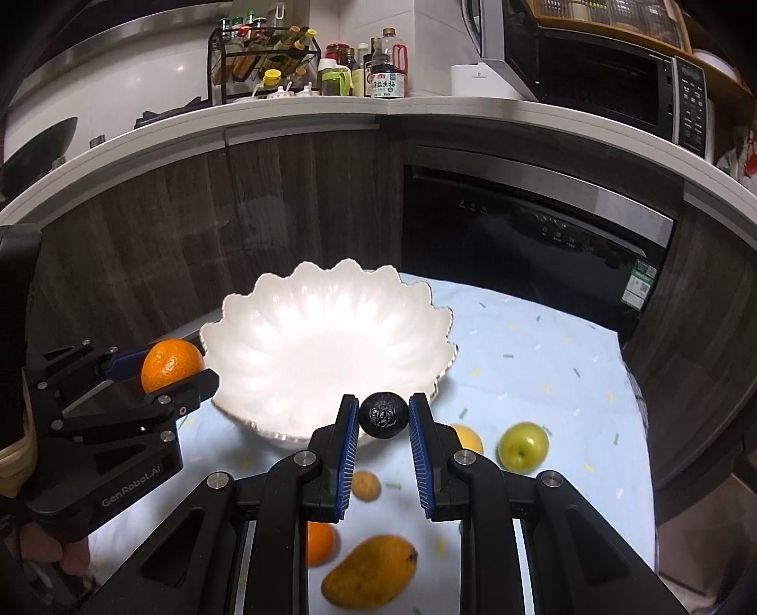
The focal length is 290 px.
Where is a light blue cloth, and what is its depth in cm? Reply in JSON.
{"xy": [543, 374], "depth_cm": 32.5}
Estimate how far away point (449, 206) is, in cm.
58.6
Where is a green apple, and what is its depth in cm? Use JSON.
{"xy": [523, 447], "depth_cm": 21.5}
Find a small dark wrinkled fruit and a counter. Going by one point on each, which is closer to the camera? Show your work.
Small dark wrinkled fruit: at (383, 416), depth ≈ 11.2 cm
Counter: at (359, 104), depth ≈ 48.2 cm
Compare the depths: 11.2 < 48.2
Closer to the camera: small dark wrinkled fruit
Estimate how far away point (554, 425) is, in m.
0.265
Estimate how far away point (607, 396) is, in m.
0.280
